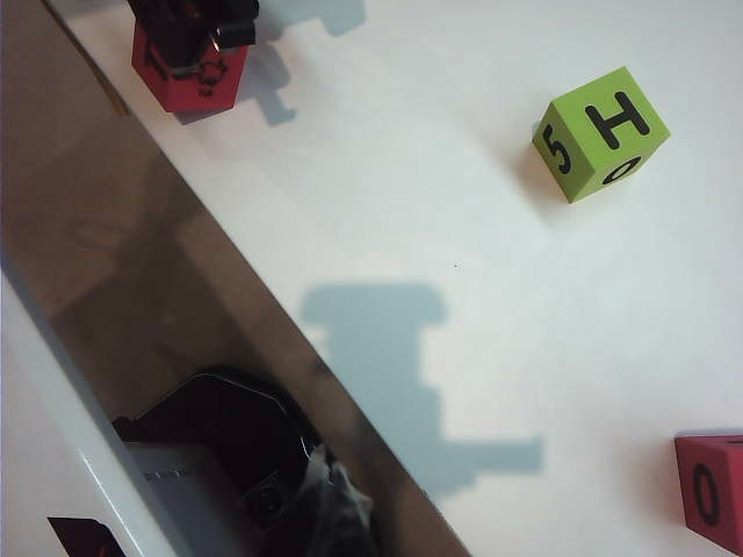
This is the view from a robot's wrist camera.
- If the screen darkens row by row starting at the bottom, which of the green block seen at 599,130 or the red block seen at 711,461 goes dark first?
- The red block
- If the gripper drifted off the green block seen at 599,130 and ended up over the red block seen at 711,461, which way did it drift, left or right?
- Right
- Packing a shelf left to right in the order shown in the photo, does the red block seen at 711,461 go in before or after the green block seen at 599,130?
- After
